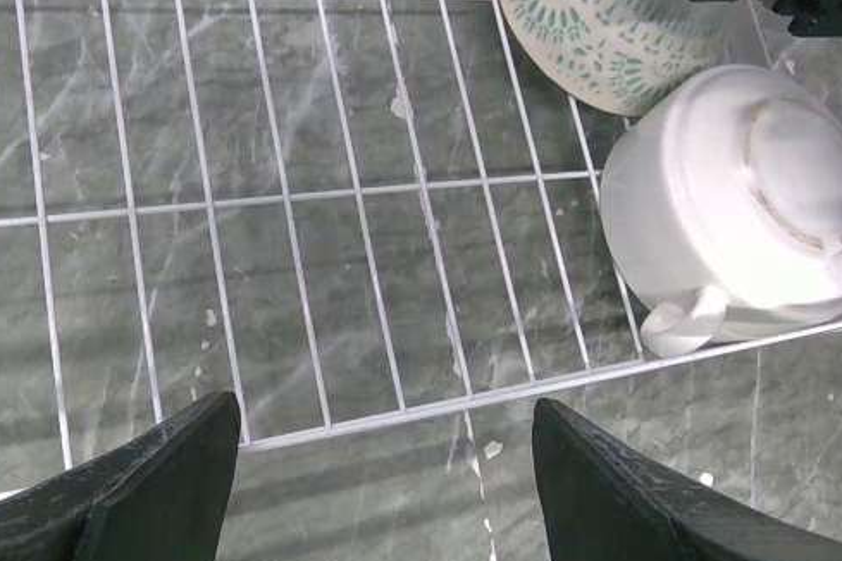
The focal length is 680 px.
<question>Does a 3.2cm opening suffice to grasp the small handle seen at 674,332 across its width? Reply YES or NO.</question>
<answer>YES</answer>
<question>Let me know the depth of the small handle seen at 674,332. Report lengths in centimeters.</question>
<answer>Approximately 24.3cm.</answer>
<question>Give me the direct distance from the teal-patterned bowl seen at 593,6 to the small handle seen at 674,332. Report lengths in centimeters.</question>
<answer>Roughly 13.0cm.</answer>
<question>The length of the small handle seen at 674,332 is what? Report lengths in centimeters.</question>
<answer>3.1cm or so.</answer>
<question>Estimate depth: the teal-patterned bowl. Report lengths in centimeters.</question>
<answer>I'd estimate 26.0cm.</answer>
